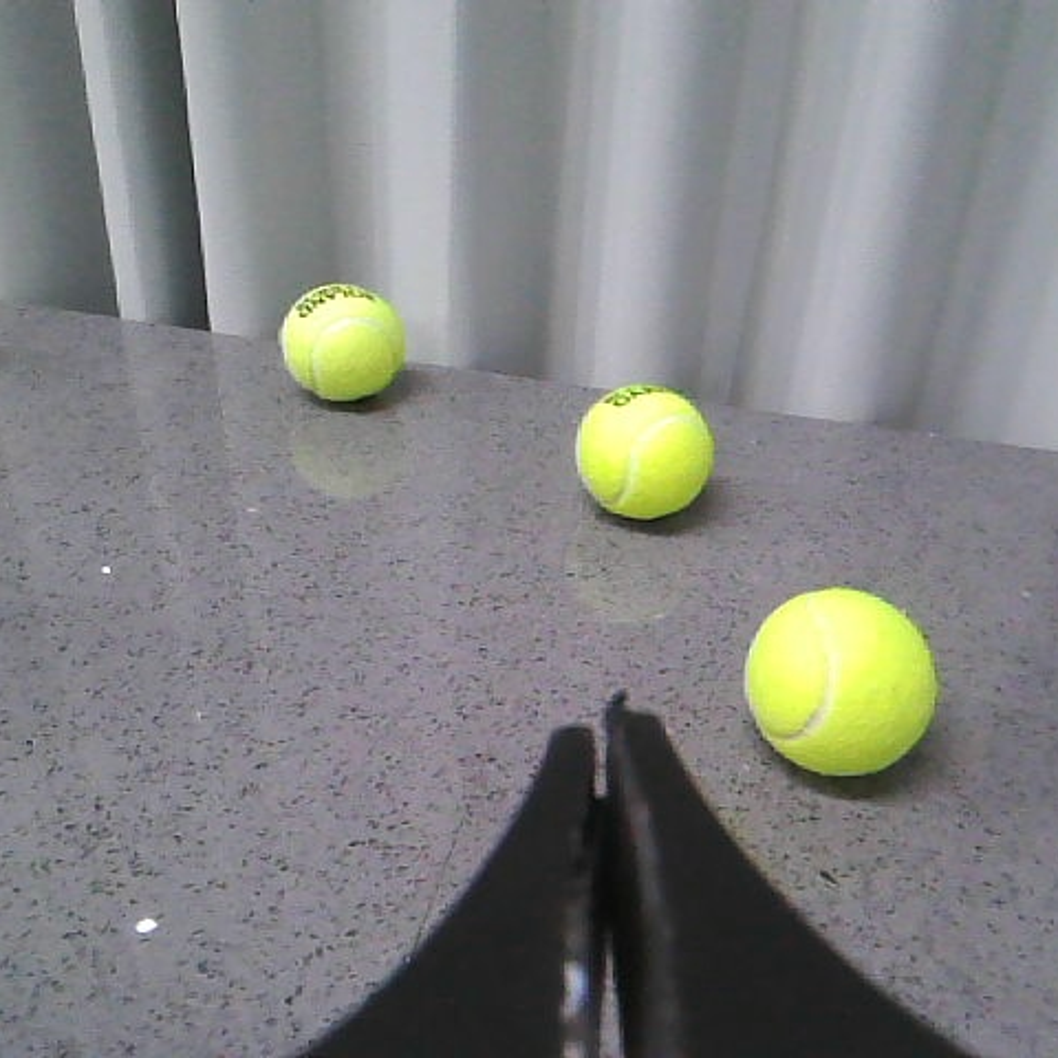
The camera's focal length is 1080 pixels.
Prompt: In image coordinates where y increases downward, which object has the smaller y value: the yellow ball located at <843, 684> or the Wilson tennis ball located at <342, 336>?
Response: the Wilson tennis ball

Prompt: After rotating the image 360 degrees, does the Wilson tennis ball located at <342, 336> appear to the left of the yellow ball located at <843, 684>?
Response: yes

Prompt: If you slide a card upward over the picture from the bottom, which of the Wilson tennis ball located at <342, 336> or the yellow ball located at <843, 684> disappears later?
Response: the Wilson tennis ball

Prompt: For someone opposite the camera, to bring the yellow ball located at <843, 684> closer to the Wilson tennis ball located at <342, 336>, should I say move it to your left or right?
Response: right

Prompt: Moving at the same steady speed straight from the camera, which could the gripper reach first, the yellow ball located at <843, 684> or the Wilson tennis ball located at <342, 336>?
Response: the yellow ball

